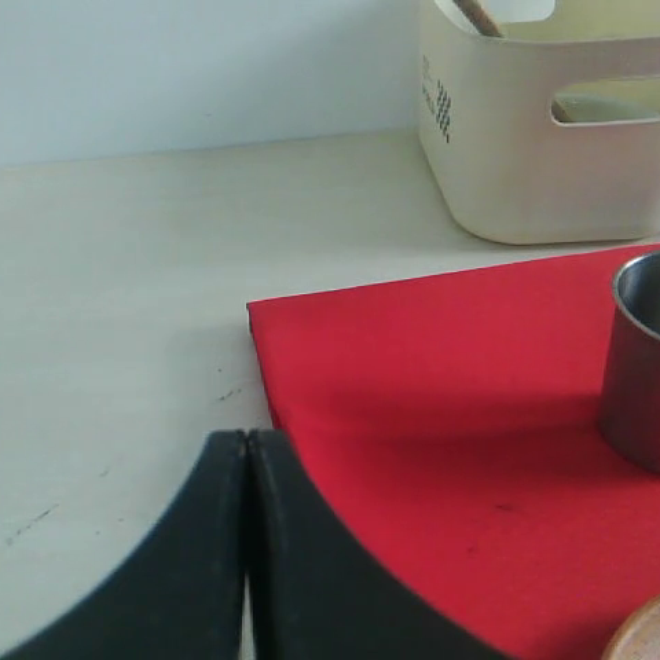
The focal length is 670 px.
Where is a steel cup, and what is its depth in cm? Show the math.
Position in the image: (651, 360)
Edges: (642, 256), (642, 466)
Apparent span = 466 − 256 = 210 px
Physical span ≈ 9.3 cm
Distance = focal length × physical span ÷ apparent span = 670 × 9.3 ÷ 210 = 29.7 cm
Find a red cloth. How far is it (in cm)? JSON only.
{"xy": [440, 414], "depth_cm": 33.9}
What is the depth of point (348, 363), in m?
0.37
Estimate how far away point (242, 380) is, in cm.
38.8
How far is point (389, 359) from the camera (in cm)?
37.2
